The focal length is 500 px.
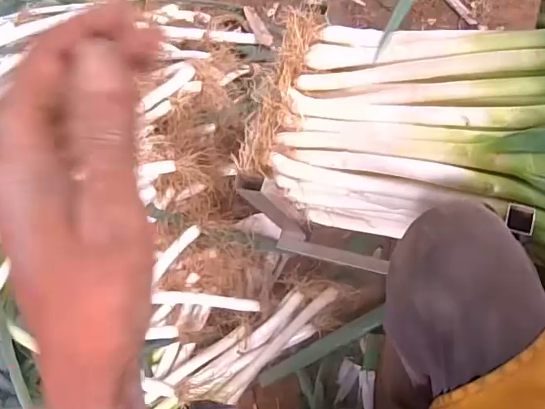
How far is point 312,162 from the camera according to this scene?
581 mm

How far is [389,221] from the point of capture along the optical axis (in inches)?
23.39

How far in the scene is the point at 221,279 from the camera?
881mm

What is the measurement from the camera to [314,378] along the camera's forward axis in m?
0.822

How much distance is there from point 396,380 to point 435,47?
47.1 cm

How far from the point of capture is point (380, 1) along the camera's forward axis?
1.042m

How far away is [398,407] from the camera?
2.257 ft

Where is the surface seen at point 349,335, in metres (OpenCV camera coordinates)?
(0.130, 0.222, 0.825)

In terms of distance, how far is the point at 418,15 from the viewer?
996mm

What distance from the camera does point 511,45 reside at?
0.477 meters

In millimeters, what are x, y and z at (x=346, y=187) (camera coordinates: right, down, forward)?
(86, -20, 579)

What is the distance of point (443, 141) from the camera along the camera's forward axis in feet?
1.616

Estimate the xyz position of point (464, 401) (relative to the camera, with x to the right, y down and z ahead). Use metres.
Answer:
(0.152, 0.156, 0.356)
